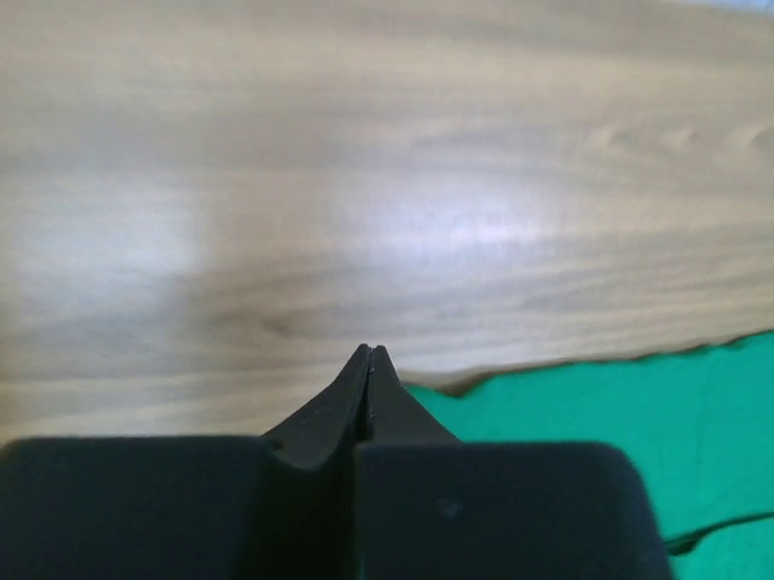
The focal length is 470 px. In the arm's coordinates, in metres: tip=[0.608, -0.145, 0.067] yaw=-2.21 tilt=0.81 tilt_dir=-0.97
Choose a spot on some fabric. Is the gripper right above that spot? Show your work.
Fabric: at (689, 413)
Where the gripper would land: (340, 323)
Error right in the picture ≈ 0.198 m
Error up in the picture ≈ -0.065 m
Picture right, in the arm's axes = (cos(yaw), sin(yaw)) = (cos(-2.21), sin(-2.21)) = (-0.597, -0.803)
Picture up, in the arm's axes = (-sin(yaw), cos(yaw)) = (0.803, -0.597)
Move = error right × picture right + error up × picture up = 0.198 × (-0.597, -0.803) + (-0.065) × (0.803, -0.597) = (-0.170, -0.120) m
Target = tip + move = (0.608, -0.145) + (-0.170, -0.120) = (0.438, -0.265) m
Distance to move = √((-0.170)² + (-0.120)²) = 0.208 m
Lined up (within 0.02 m)? 0.208 ≥ 0.02, so no
